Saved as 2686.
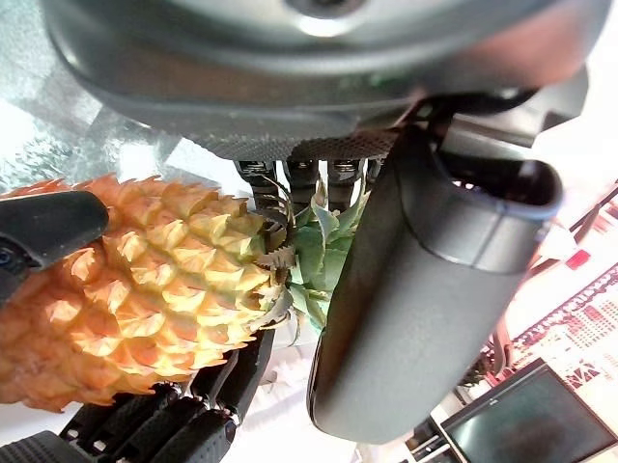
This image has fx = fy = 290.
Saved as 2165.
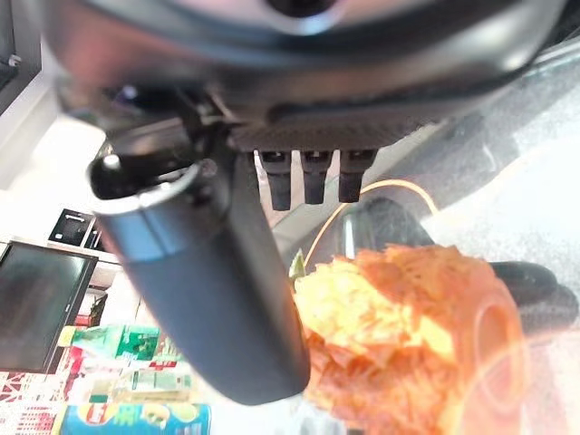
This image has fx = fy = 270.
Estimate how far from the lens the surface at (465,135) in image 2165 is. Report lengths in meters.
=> 0.210
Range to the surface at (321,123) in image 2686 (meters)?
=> 0.057
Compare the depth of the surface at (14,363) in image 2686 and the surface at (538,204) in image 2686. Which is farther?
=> surface at (14,363) in image 2686
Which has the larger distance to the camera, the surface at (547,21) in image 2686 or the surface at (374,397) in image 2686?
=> surface at (374,397) in image 2686
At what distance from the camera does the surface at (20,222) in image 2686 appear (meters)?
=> 0.088
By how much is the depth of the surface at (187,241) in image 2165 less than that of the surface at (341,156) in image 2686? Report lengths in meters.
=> 0.038
